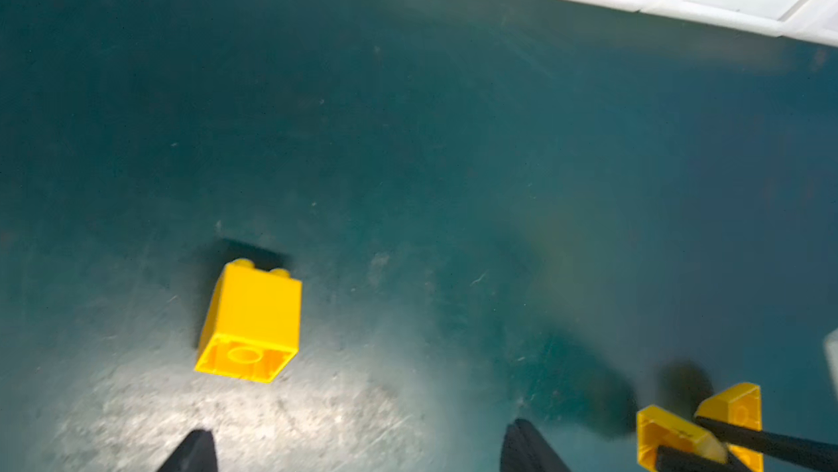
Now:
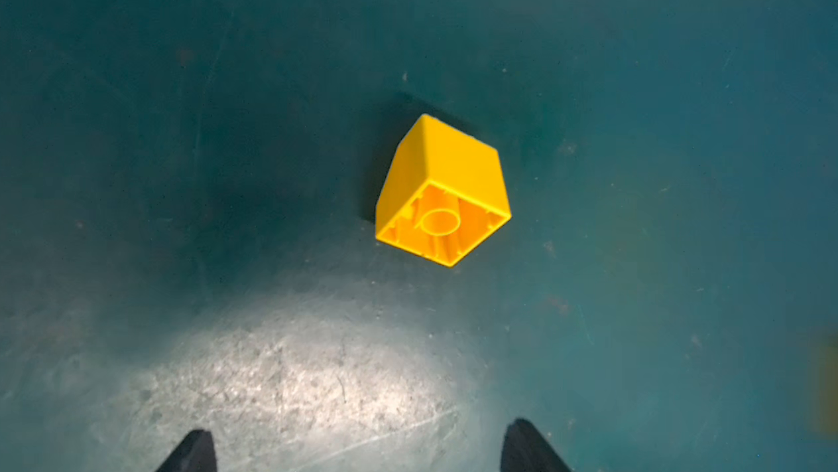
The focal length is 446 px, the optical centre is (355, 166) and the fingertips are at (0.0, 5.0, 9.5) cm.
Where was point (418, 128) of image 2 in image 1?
[223, 277]
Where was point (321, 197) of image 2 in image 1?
[147, 335]
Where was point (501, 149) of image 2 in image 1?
[311, 275]
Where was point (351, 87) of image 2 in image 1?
[168, 241]
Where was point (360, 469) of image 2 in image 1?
out of view
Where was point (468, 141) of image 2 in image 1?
[272, 280]
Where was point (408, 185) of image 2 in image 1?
[210, 330]
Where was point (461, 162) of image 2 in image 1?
[253, 310]
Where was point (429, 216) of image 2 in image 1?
[234, 352]
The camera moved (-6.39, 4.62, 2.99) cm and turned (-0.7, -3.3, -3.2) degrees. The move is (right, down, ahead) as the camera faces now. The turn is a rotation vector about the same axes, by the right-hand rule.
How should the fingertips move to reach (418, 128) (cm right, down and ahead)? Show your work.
Same point in image 1: (223, 277)
Lens distortion: small
Corrected for the turn = (223, 277) rotated by (0.7, 3.3, 3.2) degrees = (245, 263)
Shift in x = 245 − 418 = -173 px
Pixels from centre = 245 − 355 = -110 px
Depth = (focal length × move right − pixels from centre × move ahead) ÷ shift = (446 × (-6.39) − (-110) × 2.99) ÷ (-173) = (-2849.94 − (-328.9)) ÷ (-173) = -2521.04 ÷ (-173) = 14.6 cm
Right of the camera ≈ 2.0 cm
Down from the camera ≈ -1.1 cm
From the fingertips = (right, down, depth) − fingertips = (2.0, -1.1, 14.6) − (0.0, 5.0, 9.5) = (2.0, -6.1, 5.1) cm
Between the fingers? no
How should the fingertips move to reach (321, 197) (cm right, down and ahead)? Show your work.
Same point in image 1: (147, 335)
Lens distortion: small
Corrected for the turn = (147, 335) rotated by (0.7, 3.3, 3.2) degrees = (170, 314)
Shift in x = 170 − 321 = -151 px
Pixels from centre = 170 − 355 = -185 px
Depth = (focal length × move right − pixels from centre × move ahead) ÷ shift = (446 × (-6.39) − (-185) × 2.99) ÷ (-151) = (-2849.94 − (-553.15)) ÷ (-151) = -2296.79 ÷ (-151) = 15.2 cm
Right of the camera = (x − centre x) × depth ÷ focal length = (321 − 355) × 15.2 ÷ 446 = -1.2 cm
Down from the camera = (y − centre y) × depth ÷ focal length = (197 − 166) × 15.2 ÷ 446 = 1.1 cm
From the fingertips = (right, down, depth) − fingertips = (-1.2, 1.1, 15.2) − (0.0, 5.0, 9.5) = (-1.2, -3.9, 5.7) cm
Between the fingers? no
